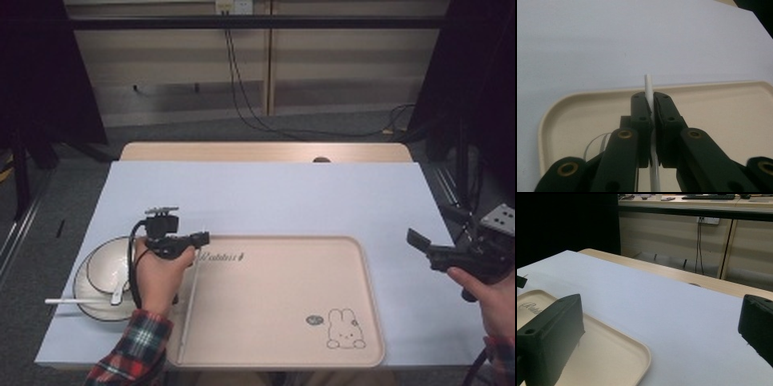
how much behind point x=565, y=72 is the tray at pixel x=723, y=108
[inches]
about 3.3 inches
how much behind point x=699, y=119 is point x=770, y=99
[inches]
about 4.3 inches
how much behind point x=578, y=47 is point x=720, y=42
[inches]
about 6.5 inches
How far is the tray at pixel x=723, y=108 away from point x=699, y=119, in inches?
about 2.1 inches
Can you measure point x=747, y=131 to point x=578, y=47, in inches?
about 9.7 inches
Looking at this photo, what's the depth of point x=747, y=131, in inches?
about 9.8 inches
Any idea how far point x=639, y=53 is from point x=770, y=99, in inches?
about 10.2 inches
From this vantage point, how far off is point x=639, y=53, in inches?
about 8.8 inches
